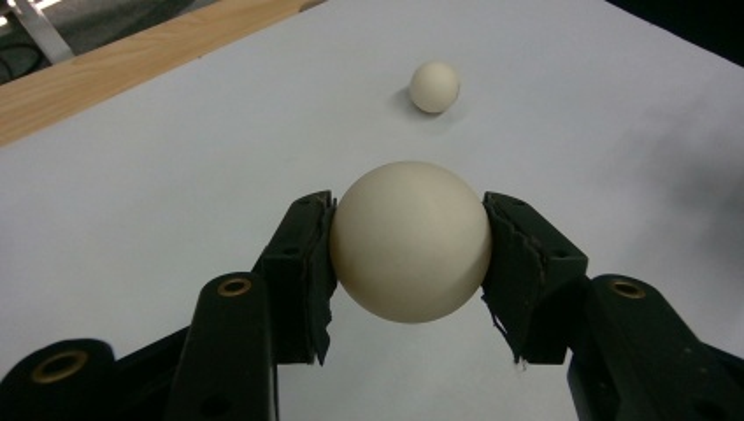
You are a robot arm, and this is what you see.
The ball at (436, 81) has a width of 0.04 m.
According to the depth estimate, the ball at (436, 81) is 0.29 m from the camera.
